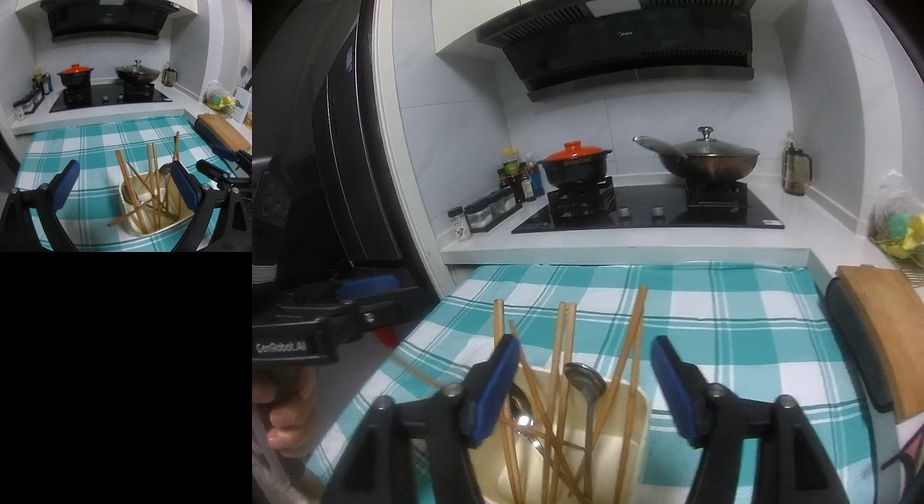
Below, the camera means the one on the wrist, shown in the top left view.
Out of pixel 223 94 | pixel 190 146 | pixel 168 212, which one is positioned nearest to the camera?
pixel 168 212

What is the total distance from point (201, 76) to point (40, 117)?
1.070 meters

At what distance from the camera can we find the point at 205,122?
50.8cm

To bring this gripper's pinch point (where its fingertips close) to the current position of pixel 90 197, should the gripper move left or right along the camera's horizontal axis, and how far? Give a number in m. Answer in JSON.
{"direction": "left", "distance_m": 0.099}

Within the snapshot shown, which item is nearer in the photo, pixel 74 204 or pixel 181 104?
pixel 74 204

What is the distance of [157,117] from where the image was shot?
643 mm

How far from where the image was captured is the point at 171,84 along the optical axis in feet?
3.377

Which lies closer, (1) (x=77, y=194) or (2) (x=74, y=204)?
(2) (x=74, y=204)

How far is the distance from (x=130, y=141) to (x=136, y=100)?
0.299 metres

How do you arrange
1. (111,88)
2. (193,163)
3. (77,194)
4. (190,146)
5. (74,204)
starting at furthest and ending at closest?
(111,88) → (190,146) → (193,163) → (77,194) → (74,204)

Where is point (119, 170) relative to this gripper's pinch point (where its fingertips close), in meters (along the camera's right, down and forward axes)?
(-0.019, 0.108, 0.248)

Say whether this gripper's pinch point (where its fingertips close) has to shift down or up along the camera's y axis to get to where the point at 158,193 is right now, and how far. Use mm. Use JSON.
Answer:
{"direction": "down", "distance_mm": 117}

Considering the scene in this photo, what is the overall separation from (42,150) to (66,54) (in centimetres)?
81.0

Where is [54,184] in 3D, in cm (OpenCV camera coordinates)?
(-5.3, 4.3, 7.0)

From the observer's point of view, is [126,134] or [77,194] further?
[126,134]

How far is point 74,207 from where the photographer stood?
25.4 centimetres

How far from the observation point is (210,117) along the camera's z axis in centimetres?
54.3

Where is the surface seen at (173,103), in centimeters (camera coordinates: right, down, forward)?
(30.4, -14.3, 71.1)

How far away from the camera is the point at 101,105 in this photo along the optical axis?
63.1 cm

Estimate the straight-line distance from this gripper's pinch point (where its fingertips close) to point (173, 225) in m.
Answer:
0.159

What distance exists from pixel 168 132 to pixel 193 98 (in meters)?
0.480

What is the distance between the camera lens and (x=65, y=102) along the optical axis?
0.651 metres

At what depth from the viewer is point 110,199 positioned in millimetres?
292

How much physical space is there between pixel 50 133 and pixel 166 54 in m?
1.176

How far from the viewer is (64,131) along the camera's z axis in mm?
519

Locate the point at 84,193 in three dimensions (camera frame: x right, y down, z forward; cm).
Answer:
(-12.4, 19.8, 29.9)

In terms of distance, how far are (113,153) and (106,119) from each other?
198mm
